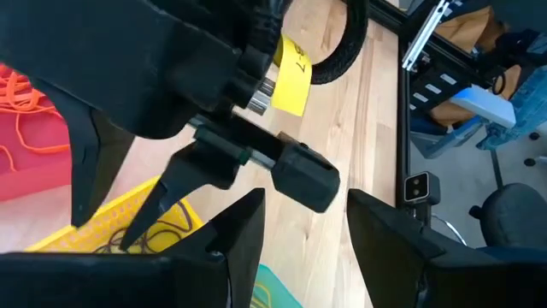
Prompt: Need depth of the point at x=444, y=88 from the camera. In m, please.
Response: It's about 0.752 m away.

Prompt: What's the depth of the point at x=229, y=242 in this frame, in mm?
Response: I'd say 67 mm.

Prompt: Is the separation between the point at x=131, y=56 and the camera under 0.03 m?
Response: no

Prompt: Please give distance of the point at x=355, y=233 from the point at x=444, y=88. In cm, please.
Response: 81.6 cm or so.

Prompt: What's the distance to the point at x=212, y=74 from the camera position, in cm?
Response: Depth: 6.9 cm.

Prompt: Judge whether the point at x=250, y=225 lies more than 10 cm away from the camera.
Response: no

